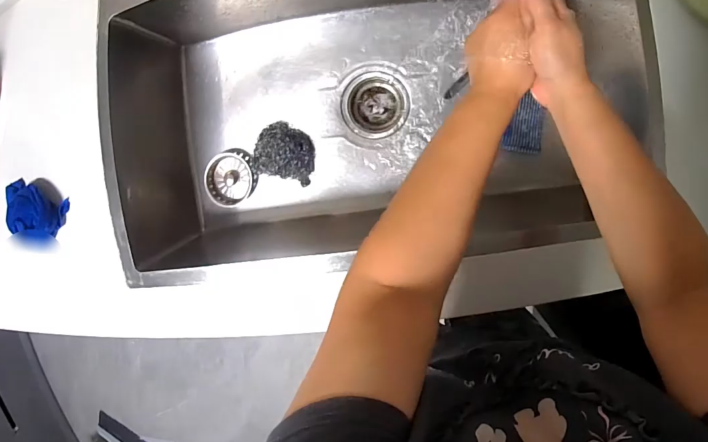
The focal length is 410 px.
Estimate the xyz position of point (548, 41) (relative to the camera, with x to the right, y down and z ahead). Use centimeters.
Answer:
(15.4, -14.9, 28.4)

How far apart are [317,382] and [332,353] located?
0.022 meters

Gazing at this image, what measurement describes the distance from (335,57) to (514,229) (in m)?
0.398

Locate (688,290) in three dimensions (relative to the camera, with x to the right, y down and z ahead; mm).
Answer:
(235, 53, 217)

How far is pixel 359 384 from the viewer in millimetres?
232

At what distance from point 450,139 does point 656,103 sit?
316 millimetres

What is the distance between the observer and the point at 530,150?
2.054 ft

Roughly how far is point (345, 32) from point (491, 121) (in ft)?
1.326

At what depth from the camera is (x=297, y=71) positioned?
2.108ft

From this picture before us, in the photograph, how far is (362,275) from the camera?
0.284 meters

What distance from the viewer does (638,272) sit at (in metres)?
0.258

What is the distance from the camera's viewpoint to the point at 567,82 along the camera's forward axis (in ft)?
0.950

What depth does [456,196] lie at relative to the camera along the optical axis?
0.294 meters

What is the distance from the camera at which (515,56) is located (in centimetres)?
31.1

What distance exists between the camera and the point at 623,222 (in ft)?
0.894

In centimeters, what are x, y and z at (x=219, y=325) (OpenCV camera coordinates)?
(-19.8, 14.8, 55.5)
